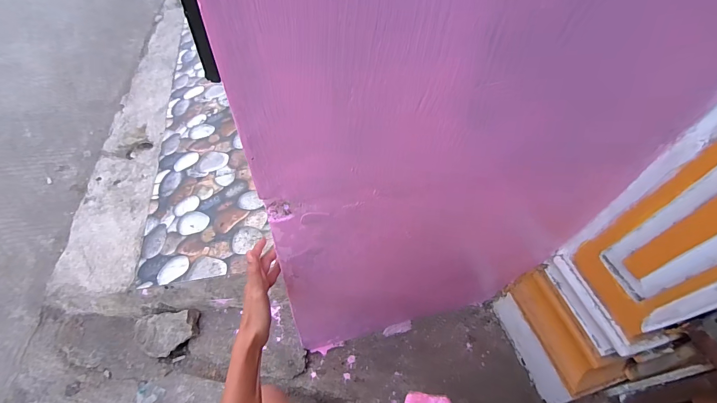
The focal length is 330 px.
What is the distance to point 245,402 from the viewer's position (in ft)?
1.306

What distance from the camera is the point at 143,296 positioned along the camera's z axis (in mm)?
864

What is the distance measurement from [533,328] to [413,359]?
1.002 ft

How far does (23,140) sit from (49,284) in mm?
682

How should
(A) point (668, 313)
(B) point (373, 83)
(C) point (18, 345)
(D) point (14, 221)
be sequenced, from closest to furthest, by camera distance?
(B) point (373, 83)
(A) point (668, 313)
(C) point (18, 345)
(D) point (14, 221)

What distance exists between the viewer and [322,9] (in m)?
0.234

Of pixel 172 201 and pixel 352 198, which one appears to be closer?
pixel 352 198

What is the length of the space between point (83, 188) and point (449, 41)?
1308 millimetres

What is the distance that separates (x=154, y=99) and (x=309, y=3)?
1.399 meters

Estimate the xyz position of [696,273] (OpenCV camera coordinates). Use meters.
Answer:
(0.523, 0.111, 0.514)

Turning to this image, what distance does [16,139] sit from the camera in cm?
121.9

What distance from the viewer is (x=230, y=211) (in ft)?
3.115

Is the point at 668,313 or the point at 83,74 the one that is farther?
the point at 83,74

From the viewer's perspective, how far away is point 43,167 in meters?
1.143

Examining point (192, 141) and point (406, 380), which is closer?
point (406, 380)

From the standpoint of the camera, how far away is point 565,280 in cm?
76.0

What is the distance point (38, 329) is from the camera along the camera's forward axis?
84.1 cm

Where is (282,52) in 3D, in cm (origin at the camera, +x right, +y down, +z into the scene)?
(-5.7, -11.3, 25.2)

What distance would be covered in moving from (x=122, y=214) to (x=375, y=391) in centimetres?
89.5

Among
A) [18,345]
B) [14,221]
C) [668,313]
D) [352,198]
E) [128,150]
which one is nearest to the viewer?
[352,198]

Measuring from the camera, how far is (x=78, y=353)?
0.834 m

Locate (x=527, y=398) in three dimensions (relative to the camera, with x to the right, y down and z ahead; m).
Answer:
(0.412, 0.482, 0.814)

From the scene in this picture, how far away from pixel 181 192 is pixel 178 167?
118 millimetres
